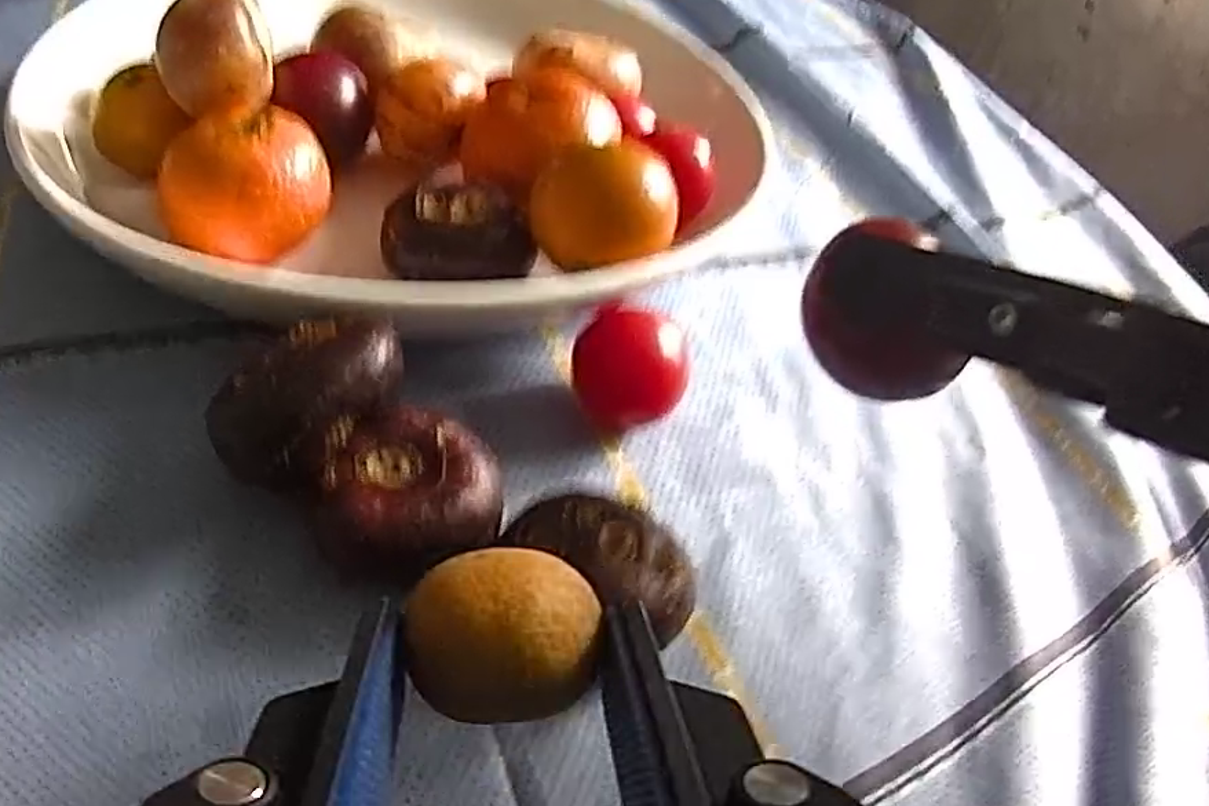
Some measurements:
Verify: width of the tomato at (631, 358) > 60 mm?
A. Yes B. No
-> B
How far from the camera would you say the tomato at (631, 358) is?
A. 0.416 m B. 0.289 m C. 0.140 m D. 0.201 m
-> D
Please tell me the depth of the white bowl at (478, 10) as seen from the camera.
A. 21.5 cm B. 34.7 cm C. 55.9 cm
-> B
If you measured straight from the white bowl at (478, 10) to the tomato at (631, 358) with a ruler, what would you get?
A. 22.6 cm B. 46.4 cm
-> A
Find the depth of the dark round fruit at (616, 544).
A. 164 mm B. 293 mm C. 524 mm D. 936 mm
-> A
